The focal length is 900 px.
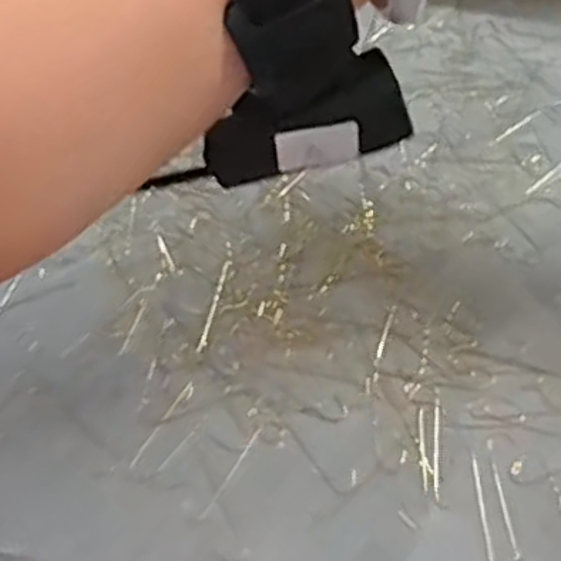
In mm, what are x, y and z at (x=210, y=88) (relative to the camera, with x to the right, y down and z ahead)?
(-20, -56, 265)

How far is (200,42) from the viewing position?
0.818 feet

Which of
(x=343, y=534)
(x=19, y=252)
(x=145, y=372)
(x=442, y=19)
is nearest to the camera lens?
(x=19, y=252)

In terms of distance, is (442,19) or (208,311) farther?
(442,19)

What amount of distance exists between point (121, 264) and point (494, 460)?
227 mm

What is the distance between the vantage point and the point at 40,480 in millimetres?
453

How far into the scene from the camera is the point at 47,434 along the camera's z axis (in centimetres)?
46.5

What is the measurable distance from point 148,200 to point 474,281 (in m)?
0.191

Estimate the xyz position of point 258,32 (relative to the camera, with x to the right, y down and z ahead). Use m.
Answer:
(-0.006, -0.070, 0.255)

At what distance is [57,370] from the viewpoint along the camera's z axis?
1.580 feet

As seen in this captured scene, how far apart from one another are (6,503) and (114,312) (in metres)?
0.111

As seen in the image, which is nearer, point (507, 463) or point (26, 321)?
point (507, 463)

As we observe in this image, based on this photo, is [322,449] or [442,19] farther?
[442,19]

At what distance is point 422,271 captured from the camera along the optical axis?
1.564 ft

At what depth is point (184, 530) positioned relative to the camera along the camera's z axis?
43.2 centimetres

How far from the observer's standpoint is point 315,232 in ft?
1.625

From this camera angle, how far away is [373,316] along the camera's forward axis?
46.9 cm

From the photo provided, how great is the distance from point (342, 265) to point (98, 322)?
0.134 meters

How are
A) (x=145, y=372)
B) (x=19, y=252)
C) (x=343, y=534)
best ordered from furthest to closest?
(x=145, y=372), (x=343, y=534), (x=19, y=252)

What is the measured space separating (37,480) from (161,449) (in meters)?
0.062

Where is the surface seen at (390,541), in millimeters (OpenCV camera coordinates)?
(52, 122, 417)

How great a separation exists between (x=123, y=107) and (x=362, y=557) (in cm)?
25.6

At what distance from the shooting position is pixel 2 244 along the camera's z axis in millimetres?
264
